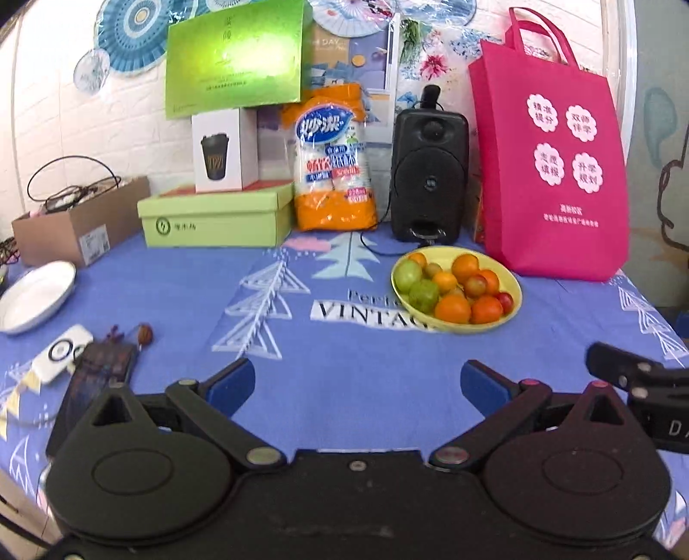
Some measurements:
What's the camera depth reading for pixel (467,219)? 59.9 centimeters
Of pixel (218,248) and pixel (523,399), which has the smaller depth? Pixel (523,399)
which is nearer, pixel (441,443) or pixel (200,369) Pixel (441,443)
Tell me whether pixel (147,166) is closer to the camera than pixel (161,288). Reply YES or NO. NO
Estimate, in the real 3D scene, the distance from pixel (200,369) to pixel (218,248). 28.8 centimeters
